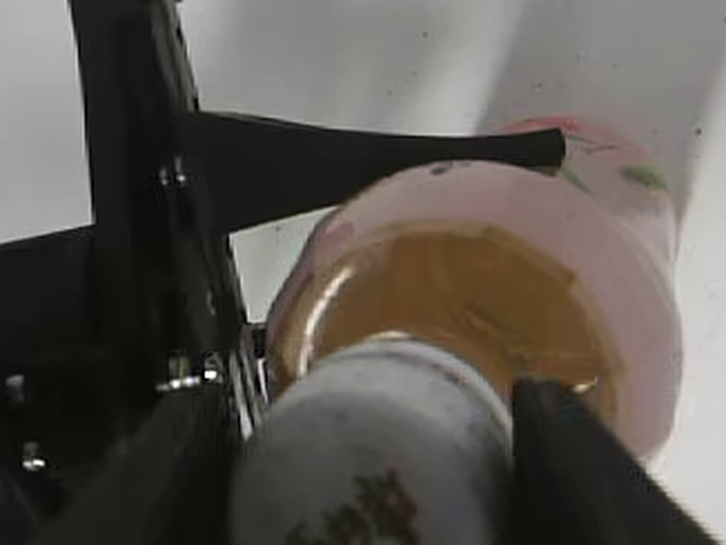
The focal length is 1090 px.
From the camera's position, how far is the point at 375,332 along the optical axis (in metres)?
0.147

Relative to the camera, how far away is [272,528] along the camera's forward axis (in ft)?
0.352

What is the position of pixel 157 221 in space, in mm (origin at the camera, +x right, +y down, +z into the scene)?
(-38, -10, 203)

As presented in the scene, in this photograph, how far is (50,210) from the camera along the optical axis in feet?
1.187

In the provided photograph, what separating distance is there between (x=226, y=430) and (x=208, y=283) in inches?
3.99

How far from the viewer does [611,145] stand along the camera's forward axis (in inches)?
11.15

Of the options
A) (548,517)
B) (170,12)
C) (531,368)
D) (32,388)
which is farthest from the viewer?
(170,12)

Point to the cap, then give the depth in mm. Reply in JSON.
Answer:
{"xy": [364, 512], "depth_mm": 106}

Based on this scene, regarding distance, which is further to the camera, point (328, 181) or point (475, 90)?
point (475, 90)

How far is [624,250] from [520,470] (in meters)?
0.062

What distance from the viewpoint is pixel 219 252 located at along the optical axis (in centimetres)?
21.1

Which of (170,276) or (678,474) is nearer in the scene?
(170,276)

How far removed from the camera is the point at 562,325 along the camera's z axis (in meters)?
0.145

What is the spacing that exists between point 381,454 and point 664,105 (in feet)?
0.720

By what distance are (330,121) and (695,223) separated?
11.0cm

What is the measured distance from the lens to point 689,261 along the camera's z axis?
306mm

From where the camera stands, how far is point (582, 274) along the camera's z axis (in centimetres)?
14.8

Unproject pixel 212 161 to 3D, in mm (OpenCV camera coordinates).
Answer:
(-27, -20, 197)
